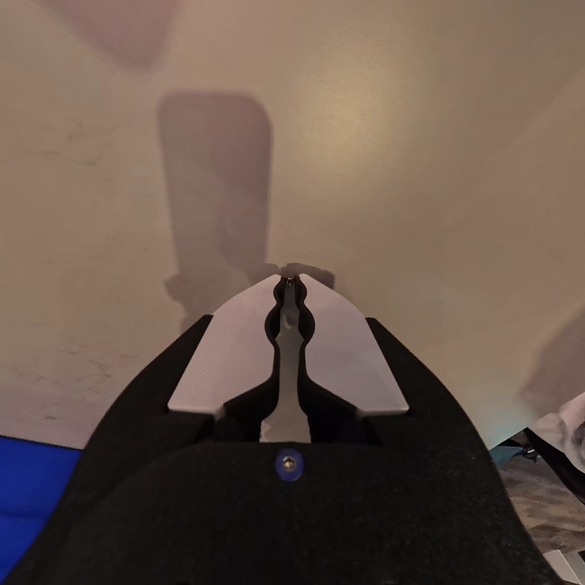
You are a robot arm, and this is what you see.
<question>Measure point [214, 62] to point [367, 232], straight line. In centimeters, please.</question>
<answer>~9.9 cm</answer>
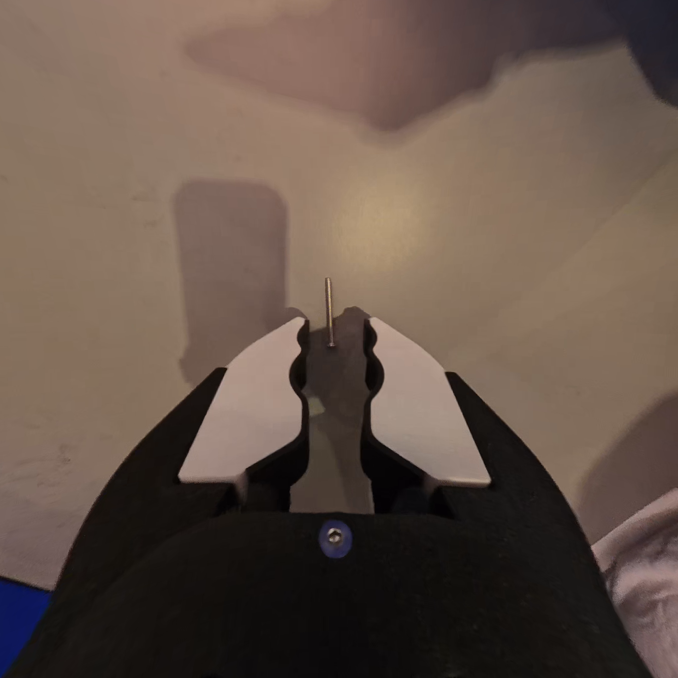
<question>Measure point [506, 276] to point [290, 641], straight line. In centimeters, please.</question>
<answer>~16.4 cm</answer>
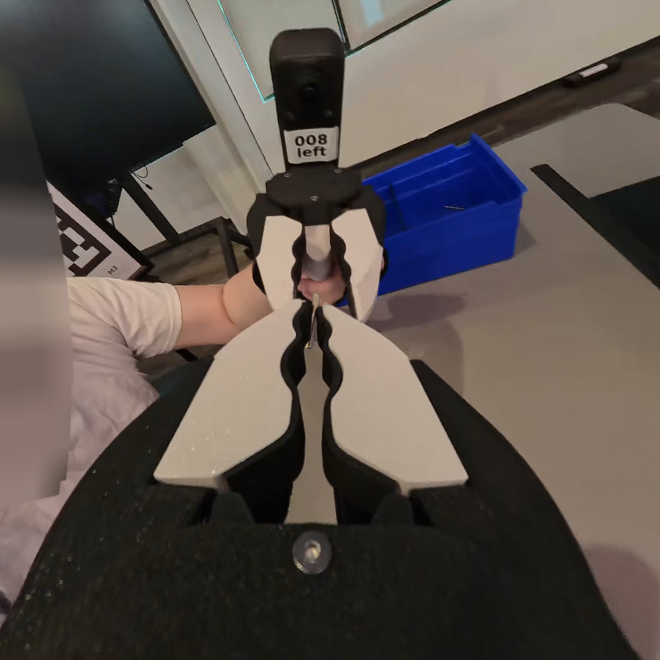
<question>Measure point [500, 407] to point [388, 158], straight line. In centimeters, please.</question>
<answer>~283.9 cm</answer>
